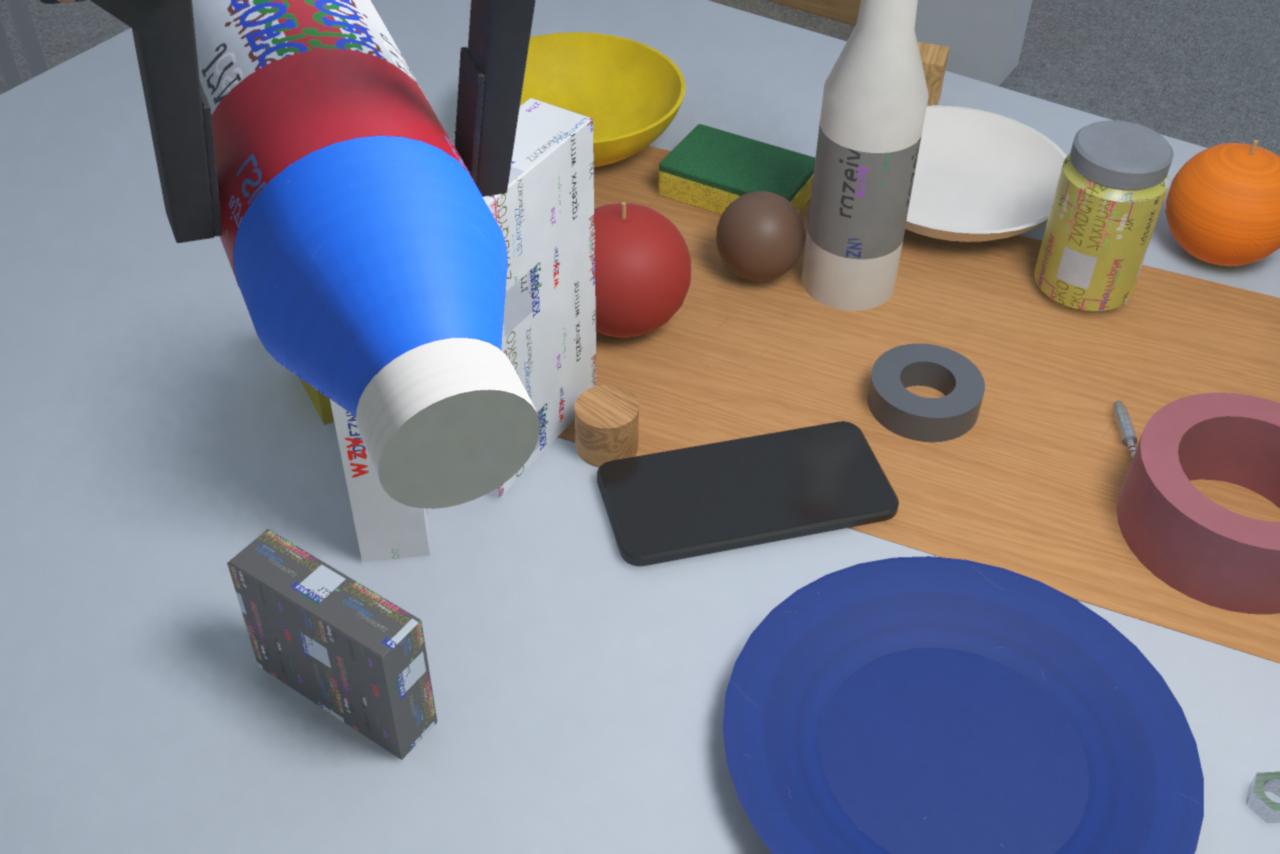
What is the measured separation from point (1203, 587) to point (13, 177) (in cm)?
81.5

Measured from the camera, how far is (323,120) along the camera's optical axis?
0.255 meters

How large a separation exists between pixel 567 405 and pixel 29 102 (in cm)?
55.1

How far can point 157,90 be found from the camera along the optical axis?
238mm

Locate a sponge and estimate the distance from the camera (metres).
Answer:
[732, 170], 0.918 metres

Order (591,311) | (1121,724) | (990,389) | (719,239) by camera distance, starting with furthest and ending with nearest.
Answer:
(719,239) > (990,389) > (591,311) > (1121,724)

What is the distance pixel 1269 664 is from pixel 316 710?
458 millimetres

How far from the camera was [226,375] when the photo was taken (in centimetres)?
80.0

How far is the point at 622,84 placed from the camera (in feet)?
3.340

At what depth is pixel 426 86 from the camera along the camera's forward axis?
41.27 inches

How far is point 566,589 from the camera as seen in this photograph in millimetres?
684

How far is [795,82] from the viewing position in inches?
41.71

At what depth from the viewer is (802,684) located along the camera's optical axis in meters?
0.632

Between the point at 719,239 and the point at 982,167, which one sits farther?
the point at 982,167

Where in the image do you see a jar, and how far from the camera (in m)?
[1103, 215], 0.797 m

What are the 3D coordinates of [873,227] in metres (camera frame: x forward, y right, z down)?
(0.807, 0.140, -0.119)

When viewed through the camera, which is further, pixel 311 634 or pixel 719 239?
pixel 719 239

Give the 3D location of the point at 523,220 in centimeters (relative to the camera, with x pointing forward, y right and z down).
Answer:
(64.1, -5.5, -9.8)

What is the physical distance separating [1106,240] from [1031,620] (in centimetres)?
27.0
